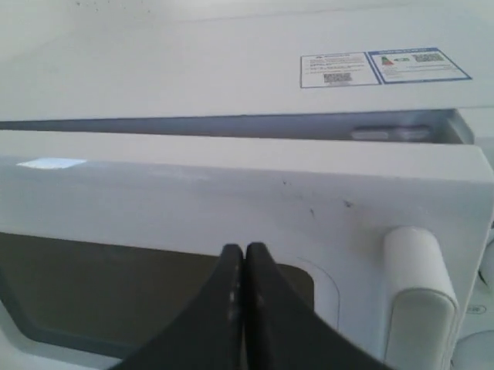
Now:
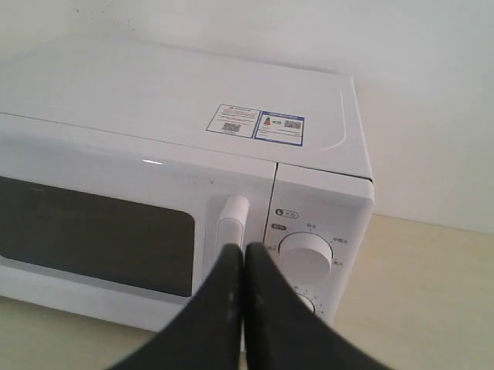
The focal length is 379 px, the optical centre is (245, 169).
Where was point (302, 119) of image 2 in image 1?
[436, 50]
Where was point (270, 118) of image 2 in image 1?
[387, 57]
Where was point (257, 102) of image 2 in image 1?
[352, 45]
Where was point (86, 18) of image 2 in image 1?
[90, 11]
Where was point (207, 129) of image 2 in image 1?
[301, 86]
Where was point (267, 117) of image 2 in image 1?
[381, 57]
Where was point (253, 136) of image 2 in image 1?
[381, 81]
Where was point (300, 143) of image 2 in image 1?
[466, 76]
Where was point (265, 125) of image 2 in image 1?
[387, 65]
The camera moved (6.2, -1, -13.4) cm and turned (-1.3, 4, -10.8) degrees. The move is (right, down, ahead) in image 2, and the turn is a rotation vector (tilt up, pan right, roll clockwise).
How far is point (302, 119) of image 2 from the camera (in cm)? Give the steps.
Match in image 1: (436, 50)
Lens distortion: small
Without the rotation = (436, 50) rotated by (1.3, -4, 10.8) degrees = (424, 79)
Parallax in x = 424 - 302 = 122 px
Pixels from centre = 424 - 245 = 179 px
Depth = (focal length × move right - pixels from centre × move ahead) / parallax = (379 × 6.2 - 179 × (-13.4)) / 122 = (2349.8 - (-2398.6)) / 122 = 4748.4 / 122 = 38.9 cm
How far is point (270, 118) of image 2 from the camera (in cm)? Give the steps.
Match in image 1: (387, 57)
Lens distortion: small
Without the rotation = (387, 57) rotated by (1.3, -4, 10.8) degrees = (377, 76)
Parallax in x = 377 - 270 = 107 px
Pixels from centre = 377 - 245 = 132 px
Depth = (focal length × move right - pixels from centre × move ahead) / parallax = (379 × 6.2 - 132 × (-13.4)) / 107 = (2349.8 - (-1768.8)) / 107 = 4118.6 / 107 = 38.5 cm
